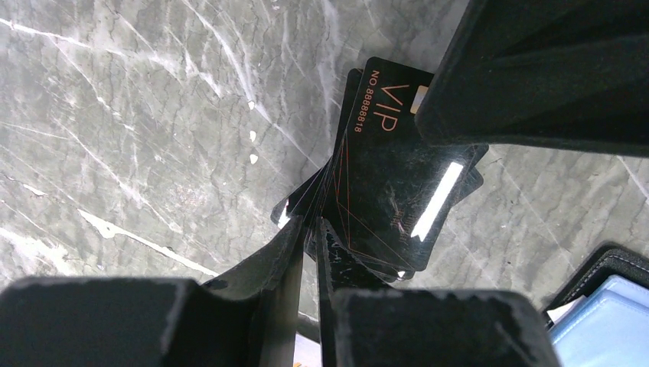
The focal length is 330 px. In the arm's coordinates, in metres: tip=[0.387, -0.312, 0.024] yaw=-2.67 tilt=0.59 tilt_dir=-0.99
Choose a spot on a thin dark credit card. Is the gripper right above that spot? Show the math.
Thin dark credit card: at (397, 176)
Where the gripper would land: (312, 214)
Offset right in the picture ≈ 0.037 m
Offset up in the picture ≈ 0.023 m
Picture right, in the arm's axes = (cos(yaw), sin(yaw)) = (cos(-2.67), sin(-2.67)) = (-0.891, -0.454)
Picture up, in the arm's axes = (-sin(yaw), cos(yaw)) = (0.454, -0.891)
Move = offset right × picture right + offset up × picture up = 0.037 × (-0.891, -0.454) + 0.023 × (0.454, -0.891) = (-0.023, -0.037) m
New position = tip + move = (0.387, -0.312) + (-0.023, -0.037) = (0.364, -0.349) m
Distance to move = √((-0.023)² + (-0.037)²) = 0.044 m
Lined up (within 0.02 m)? 0.044 ≥ 0.02, so no
